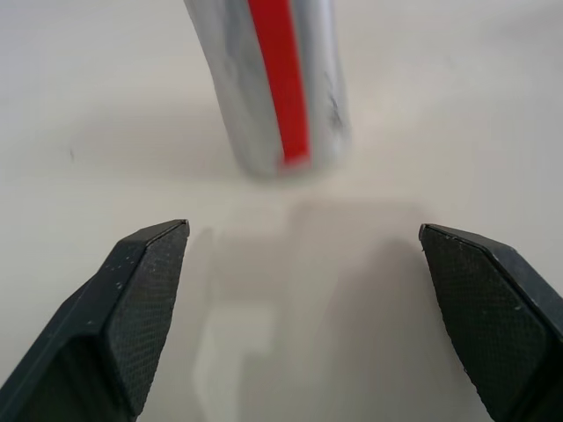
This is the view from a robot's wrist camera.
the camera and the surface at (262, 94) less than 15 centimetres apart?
Yes
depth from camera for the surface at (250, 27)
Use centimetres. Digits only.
9.2
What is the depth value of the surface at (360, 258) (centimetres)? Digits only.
10.7
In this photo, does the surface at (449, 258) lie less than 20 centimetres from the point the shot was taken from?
Yes
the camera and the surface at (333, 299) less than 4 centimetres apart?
No
